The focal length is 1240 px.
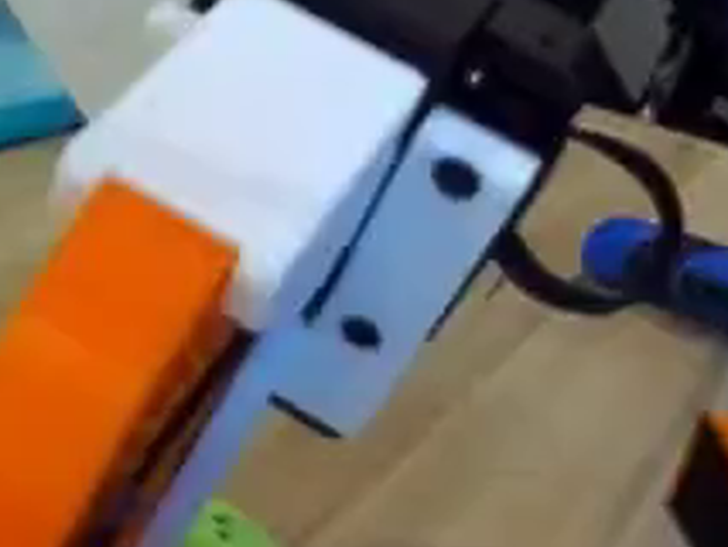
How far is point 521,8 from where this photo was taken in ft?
0.667

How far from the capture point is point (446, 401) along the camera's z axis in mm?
581

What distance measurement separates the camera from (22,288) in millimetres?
594

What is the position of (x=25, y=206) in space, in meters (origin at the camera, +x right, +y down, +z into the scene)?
(-0.185, -0.039, 0.675)

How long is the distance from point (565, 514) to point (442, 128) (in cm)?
35.6

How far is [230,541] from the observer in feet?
1.393

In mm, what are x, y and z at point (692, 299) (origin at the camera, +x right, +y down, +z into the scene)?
(164, 15, 694)

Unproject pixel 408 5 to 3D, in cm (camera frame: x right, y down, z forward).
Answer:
(0.5, -3.9, 19.3)

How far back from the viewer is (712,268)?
69.0cm

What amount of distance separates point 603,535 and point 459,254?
335mm

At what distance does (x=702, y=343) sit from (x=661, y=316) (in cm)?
2.9

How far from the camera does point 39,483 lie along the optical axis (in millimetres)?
127

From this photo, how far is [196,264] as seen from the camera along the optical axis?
132 millimetres

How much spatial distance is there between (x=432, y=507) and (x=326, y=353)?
0.959ft

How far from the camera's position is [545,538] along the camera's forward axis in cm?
50.6

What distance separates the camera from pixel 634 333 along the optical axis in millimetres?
685
